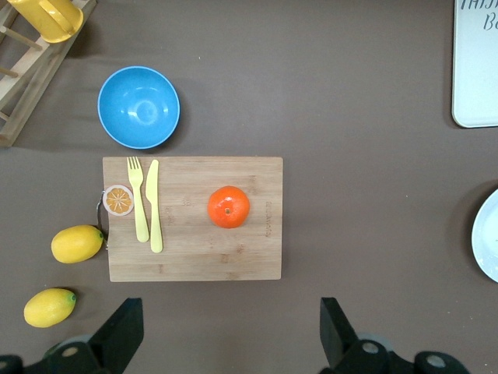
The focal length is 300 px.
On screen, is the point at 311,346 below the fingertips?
yes
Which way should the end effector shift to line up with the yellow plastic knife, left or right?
left
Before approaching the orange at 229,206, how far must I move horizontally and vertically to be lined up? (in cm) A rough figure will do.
left 3 cm, up 1 cm
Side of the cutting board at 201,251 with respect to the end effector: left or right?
left
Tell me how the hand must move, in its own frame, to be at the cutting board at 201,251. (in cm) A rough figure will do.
left 9 cm, down 9 cm, forward 41 cm
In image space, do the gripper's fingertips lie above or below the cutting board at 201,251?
below
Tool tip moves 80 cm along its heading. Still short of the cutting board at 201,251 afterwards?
no
